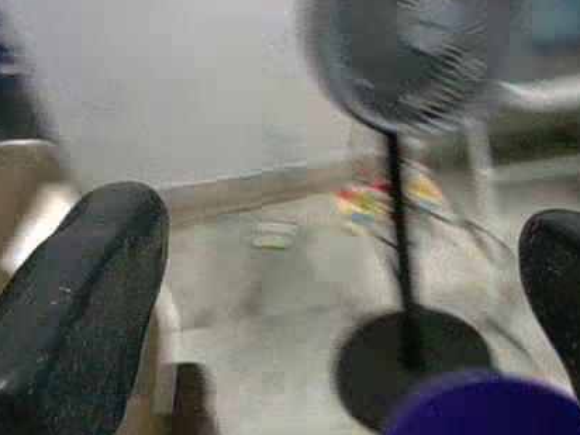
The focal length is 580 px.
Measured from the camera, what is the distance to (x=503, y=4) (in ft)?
2.054

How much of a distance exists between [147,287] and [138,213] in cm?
1.2

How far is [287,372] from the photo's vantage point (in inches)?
42.97

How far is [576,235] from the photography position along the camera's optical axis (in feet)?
0.278

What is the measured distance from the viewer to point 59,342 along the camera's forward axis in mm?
62

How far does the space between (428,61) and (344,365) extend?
2.020 feet

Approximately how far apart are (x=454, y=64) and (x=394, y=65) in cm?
7.1

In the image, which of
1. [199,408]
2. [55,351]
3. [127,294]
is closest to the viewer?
[55,351]

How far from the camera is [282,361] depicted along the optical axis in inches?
43.91

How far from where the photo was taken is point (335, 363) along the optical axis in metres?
1.060

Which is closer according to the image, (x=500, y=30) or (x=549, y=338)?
(x=549, y=338)

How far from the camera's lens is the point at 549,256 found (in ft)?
0.301

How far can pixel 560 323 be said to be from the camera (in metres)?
0.089

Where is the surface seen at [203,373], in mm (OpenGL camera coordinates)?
(-89, -161, -604)

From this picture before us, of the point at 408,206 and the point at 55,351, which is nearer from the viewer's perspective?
the point at 55,351

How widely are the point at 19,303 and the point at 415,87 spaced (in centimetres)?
63.1

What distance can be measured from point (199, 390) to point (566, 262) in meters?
0.536

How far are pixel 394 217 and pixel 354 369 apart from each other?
33.5cm

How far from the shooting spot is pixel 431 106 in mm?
658

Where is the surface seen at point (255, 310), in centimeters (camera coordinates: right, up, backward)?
(-7.3, -19.7, -123.6)

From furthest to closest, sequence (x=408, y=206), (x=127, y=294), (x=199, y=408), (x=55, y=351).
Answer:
(x=408, y=206), (x=199, y=408), (x=127, y=294), (x=55, y=351)

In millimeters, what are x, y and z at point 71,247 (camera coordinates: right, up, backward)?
(-28, -4, -75)

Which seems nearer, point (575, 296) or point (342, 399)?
point (575, 296)
